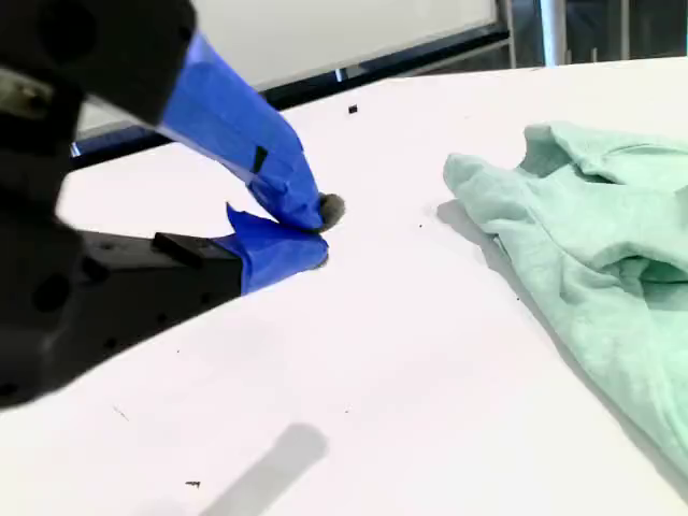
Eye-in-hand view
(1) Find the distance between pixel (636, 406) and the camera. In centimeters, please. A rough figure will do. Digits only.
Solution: 11
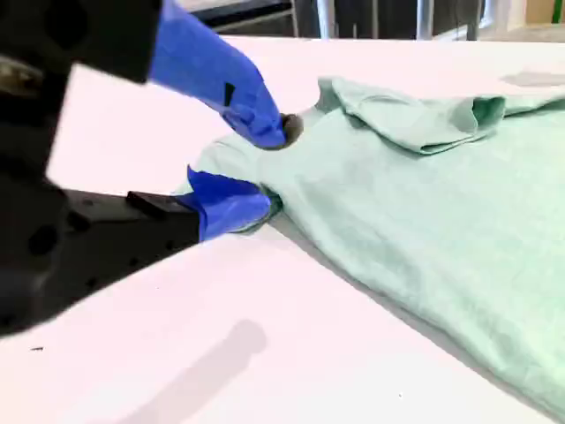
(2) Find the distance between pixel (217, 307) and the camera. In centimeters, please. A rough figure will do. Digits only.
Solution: 15
